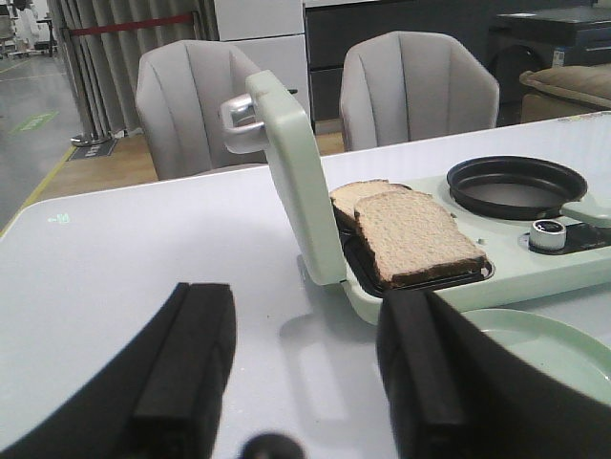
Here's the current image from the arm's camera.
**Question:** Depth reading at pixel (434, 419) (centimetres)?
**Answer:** 8

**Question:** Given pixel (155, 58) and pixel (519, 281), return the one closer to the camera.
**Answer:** pixel (519, 281)

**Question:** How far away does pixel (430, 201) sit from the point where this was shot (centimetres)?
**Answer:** 54

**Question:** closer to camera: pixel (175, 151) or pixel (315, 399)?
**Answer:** pixel (315, 399)

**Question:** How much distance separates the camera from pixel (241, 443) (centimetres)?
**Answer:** 38

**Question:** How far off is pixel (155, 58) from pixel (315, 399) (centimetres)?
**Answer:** 147

